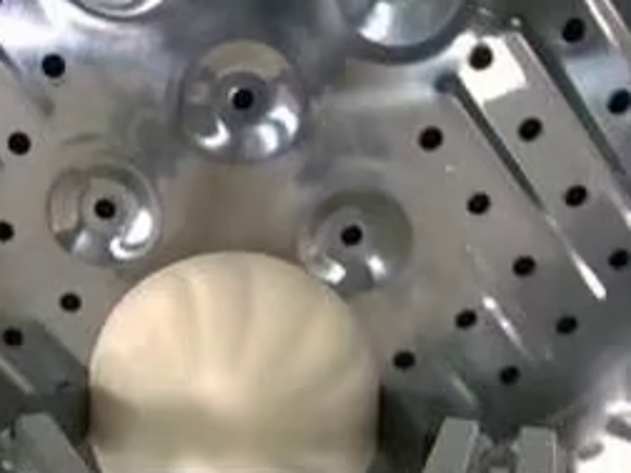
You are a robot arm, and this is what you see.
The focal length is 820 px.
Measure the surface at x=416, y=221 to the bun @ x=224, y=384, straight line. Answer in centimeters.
~7.3cm
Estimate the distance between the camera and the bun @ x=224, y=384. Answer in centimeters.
~23.7cm
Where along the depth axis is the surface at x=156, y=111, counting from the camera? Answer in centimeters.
~22.5cm
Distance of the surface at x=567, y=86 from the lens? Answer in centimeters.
~23.3cm
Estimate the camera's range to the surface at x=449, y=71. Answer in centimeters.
~22.8cm
